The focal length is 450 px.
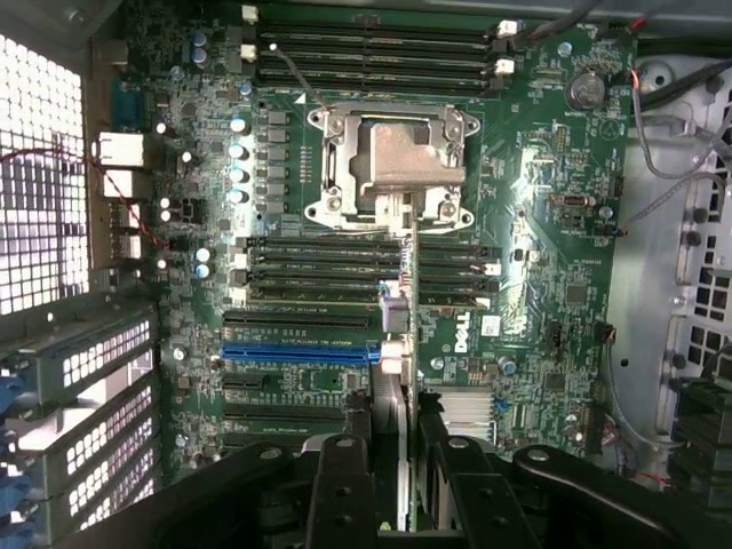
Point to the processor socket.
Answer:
[389, 159]

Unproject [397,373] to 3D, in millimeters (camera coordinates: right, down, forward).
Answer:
(11, 32, 154)

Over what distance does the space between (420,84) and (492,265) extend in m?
0.12

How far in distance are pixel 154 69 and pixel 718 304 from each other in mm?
370

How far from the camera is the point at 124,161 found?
0.24 m

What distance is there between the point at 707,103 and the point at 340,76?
0.24 metres

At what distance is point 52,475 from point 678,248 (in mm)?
369

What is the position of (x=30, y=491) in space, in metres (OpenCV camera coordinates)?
(-0.135, 0.086, 0.180)

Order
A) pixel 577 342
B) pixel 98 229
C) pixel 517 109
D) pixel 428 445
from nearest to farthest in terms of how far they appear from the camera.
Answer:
pixel 428 445
pixel 98 229
pixel 517 109
pixel 577 342

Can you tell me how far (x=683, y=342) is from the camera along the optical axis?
0.30 meters

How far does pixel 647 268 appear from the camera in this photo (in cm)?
29.7

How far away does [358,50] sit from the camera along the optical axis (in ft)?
0.85

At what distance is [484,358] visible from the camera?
28.9cm

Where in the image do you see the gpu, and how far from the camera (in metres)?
(391, 383), 0.151 metres

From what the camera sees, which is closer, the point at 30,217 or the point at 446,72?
the point at 30,217

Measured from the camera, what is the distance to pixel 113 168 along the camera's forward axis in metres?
0.24

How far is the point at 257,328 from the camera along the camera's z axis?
28.3cm

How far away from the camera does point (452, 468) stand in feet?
0.32

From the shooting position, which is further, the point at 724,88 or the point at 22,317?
the point at 724,88
